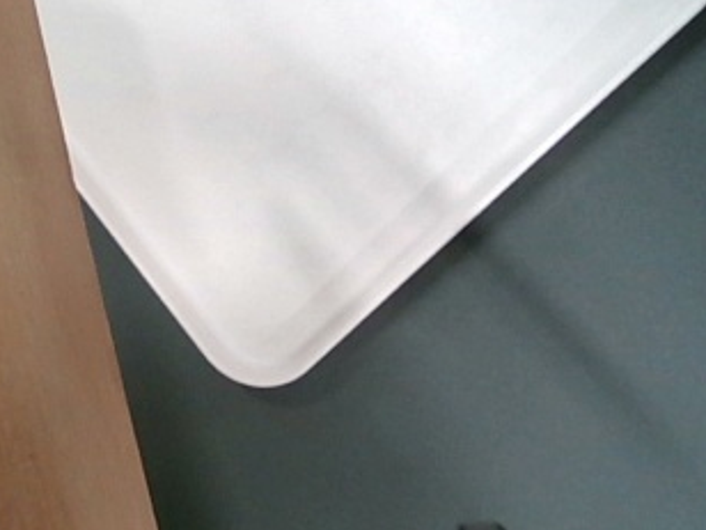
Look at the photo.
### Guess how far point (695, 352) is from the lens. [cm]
34.3 cm

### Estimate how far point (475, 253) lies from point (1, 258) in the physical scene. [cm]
21.4 cm

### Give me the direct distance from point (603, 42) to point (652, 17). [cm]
1.8 cm

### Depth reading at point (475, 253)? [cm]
36.6 cm

